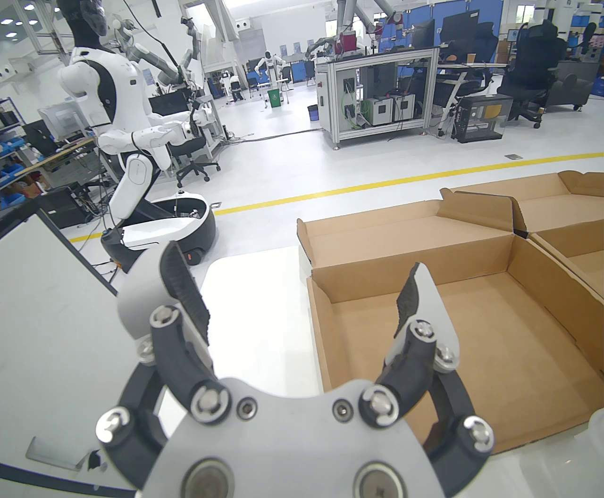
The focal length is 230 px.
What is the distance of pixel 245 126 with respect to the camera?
4554mm

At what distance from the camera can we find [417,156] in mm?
2261

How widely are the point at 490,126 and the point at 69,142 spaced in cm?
539.1

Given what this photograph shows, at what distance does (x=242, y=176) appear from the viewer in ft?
8.764

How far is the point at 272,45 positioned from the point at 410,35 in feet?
12.565

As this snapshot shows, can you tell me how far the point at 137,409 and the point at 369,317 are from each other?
307 millimetres

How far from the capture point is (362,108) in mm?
2722

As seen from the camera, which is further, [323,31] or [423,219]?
[323,31]

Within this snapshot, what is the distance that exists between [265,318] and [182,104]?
123.57 inches

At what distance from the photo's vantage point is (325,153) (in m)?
2.720

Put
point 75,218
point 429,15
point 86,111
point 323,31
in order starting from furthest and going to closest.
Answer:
point 323,31, point 429,15, point 75,218, point 86,111

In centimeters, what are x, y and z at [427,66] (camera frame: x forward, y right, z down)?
(232.0, 145.1, -202.5)

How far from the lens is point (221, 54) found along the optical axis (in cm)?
490.1

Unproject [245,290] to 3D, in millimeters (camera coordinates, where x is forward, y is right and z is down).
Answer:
(421, -91, 71)

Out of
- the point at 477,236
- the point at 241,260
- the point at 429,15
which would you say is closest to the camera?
the point at 477,236

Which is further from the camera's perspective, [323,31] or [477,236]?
[323,31]

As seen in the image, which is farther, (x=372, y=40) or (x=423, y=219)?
(x=372, y=40)

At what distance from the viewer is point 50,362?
0.350 metres

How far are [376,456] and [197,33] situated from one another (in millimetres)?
4624

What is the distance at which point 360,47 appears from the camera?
2.397 metres

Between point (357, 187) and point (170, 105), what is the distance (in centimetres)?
234.0

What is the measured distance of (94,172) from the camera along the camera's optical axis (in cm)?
295.4

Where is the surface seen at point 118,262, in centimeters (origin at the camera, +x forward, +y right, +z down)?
(147.6, -118.4, 7.2)
